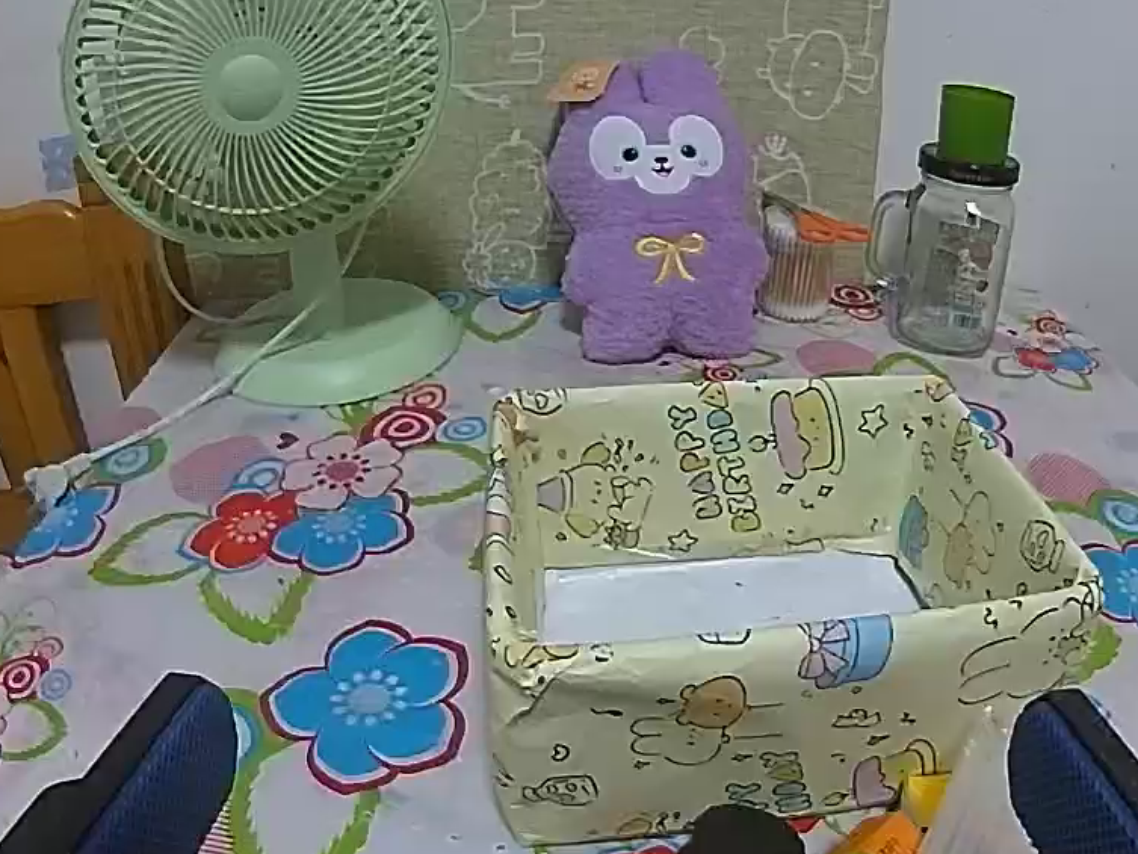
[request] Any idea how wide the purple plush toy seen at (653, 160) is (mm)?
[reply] 123
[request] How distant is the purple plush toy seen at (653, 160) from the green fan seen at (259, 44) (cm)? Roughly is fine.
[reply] 28
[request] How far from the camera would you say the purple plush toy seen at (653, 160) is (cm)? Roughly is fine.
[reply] 60
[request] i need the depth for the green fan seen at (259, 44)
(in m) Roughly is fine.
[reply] 0.42
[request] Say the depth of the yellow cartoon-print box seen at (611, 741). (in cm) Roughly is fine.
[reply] 27
